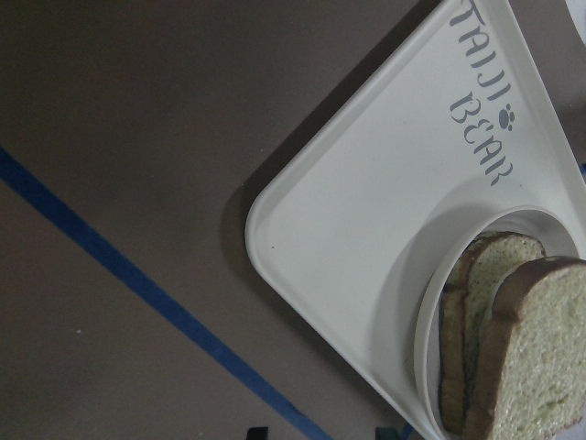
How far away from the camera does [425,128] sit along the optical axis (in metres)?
0.279

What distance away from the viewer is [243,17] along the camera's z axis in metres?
0.216

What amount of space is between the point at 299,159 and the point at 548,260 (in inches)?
7.05

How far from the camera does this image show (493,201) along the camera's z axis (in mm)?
326

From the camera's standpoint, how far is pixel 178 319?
0.704ft

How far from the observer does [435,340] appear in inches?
11.75

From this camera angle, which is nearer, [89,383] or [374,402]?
[89,383]

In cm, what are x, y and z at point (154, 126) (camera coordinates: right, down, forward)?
(-6.5, -4.5, 20.0)

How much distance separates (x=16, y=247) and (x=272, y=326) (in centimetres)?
13.2

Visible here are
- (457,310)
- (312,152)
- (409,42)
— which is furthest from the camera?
(457,310)

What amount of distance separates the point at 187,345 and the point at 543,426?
25.1 cm

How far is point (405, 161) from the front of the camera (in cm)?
27.4

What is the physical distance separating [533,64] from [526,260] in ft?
0.493

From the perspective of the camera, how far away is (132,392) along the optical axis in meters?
0.209

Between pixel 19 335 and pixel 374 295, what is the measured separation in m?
0.193

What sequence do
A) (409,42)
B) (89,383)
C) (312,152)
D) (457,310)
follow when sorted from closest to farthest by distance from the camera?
(89,383) → (312,152) → (409,42) → (457,310)

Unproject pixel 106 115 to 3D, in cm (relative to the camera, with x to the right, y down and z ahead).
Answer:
(-8.3, -4.8, 19.0)

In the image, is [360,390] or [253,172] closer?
[253,172]

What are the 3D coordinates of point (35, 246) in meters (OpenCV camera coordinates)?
(-0.110, 0.010, 0.182)

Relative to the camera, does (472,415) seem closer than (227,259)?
No

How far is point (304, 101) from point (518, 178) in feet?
0.666

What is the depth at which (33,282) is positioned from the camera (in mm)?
183

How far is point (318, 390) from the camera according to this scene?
264 mm
